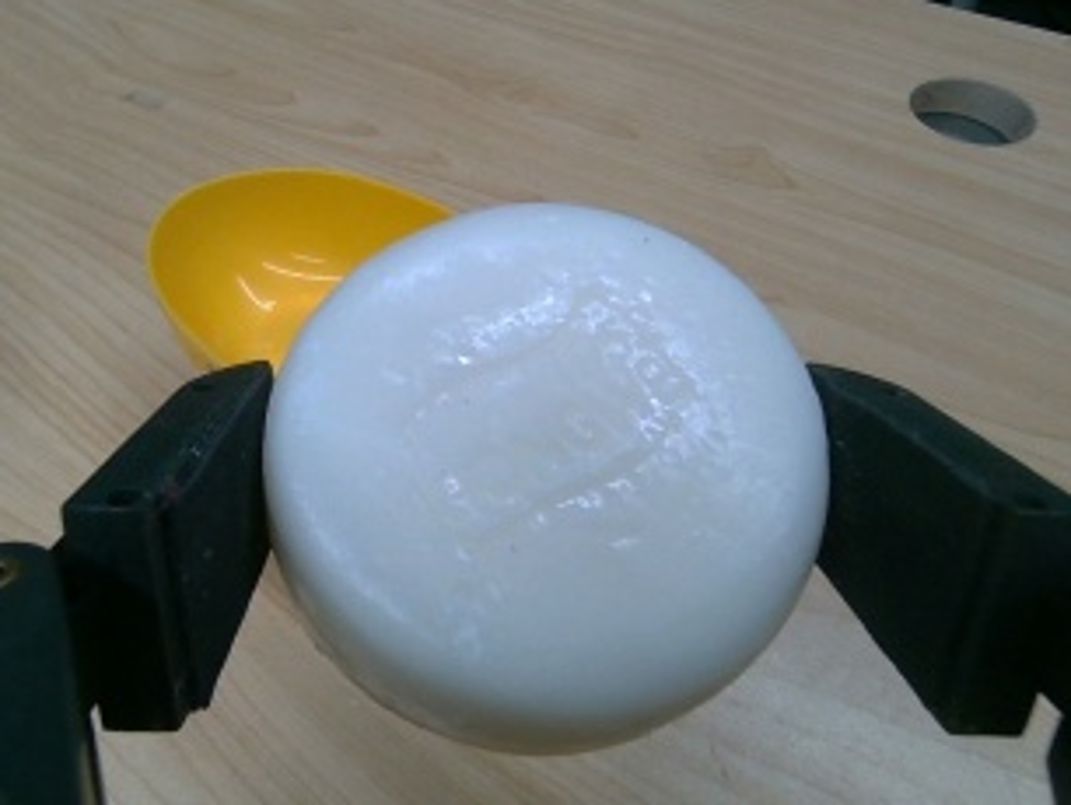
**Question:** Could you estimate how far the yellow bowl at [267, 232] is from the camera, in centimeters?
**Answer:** 23.5 centimeters

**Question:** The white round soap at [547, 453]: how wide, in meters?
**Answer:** 0.060 meters

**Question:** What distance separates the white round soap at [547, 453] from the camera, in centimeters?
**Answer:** 7.9 centimeters

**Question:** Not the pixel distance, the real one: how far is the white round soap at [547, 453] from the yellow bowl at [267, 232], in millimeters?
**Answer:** 180 millimeters

